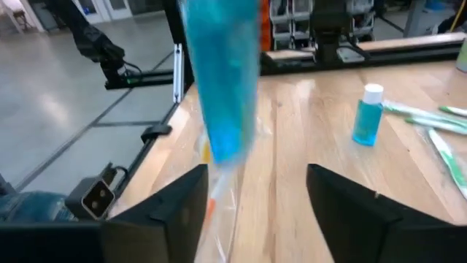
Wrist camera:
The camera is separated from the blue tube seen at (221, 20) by 67 millimeters.
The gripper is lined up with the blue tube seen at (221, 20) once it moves 14 millimeters to the left and 62 millimeters up.
